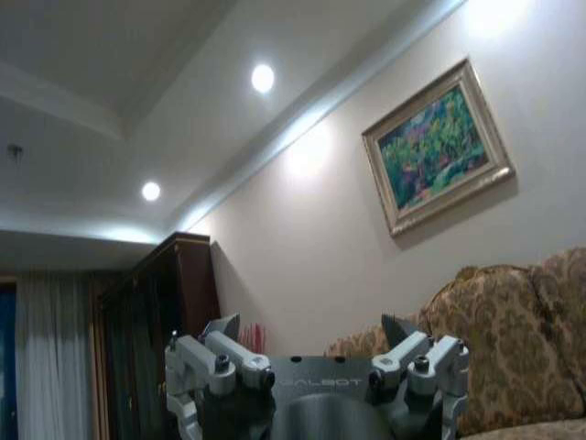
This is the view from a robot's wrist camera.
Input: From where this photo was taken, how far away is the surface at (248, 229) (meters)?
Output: Somewhere near 2.961 m.
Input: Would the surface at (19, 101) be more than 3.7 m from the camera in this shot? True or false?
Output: false
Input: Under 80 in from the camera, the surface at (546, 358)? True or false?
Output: true
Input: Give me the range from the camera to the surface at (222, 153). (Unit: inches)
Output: Around 116.7 in.
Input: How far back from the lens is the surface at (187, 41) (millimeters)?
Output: Close to 2003 mm.
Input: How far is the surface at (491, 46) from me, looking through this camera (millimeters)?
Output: Estimated at 1939 mm.
